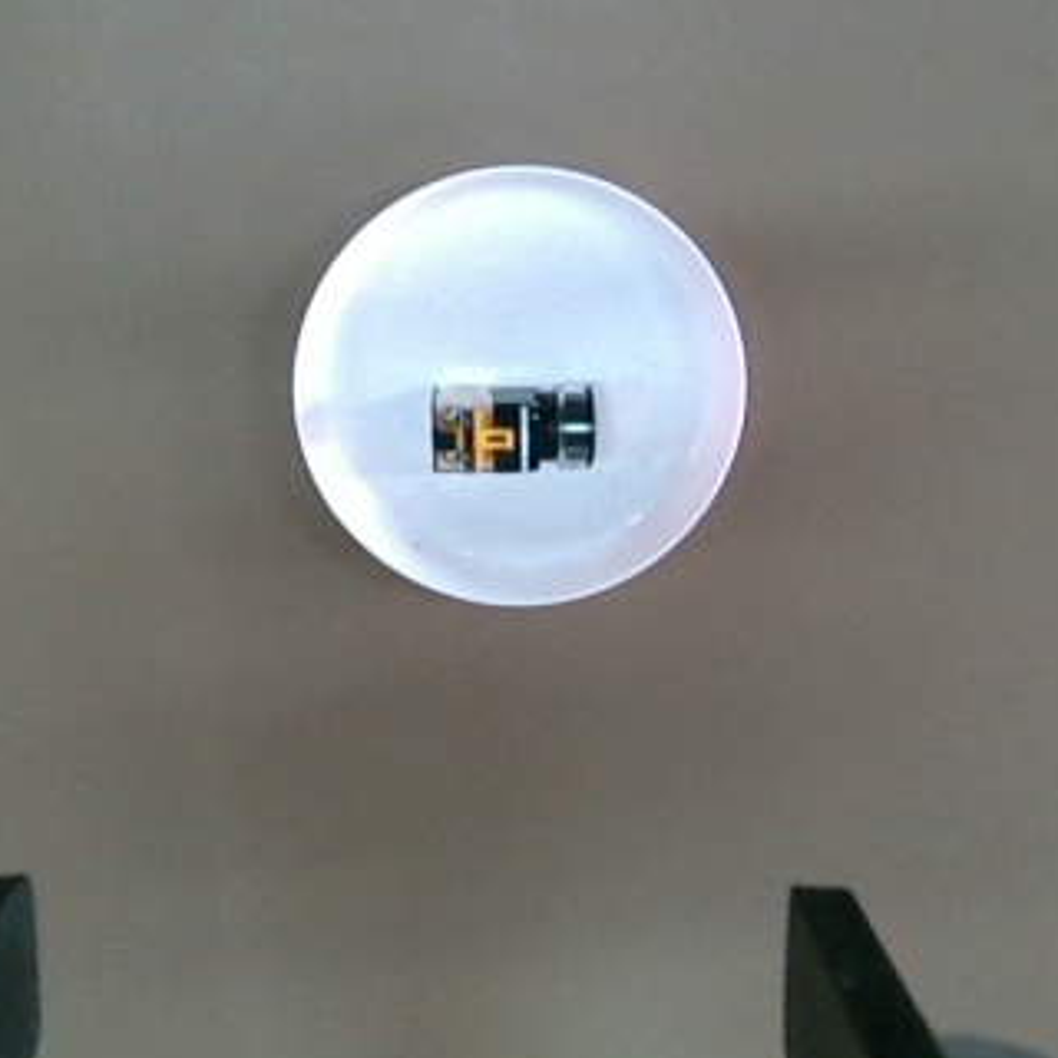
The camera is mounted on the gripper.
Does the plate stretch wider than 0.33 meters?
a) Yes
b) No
b
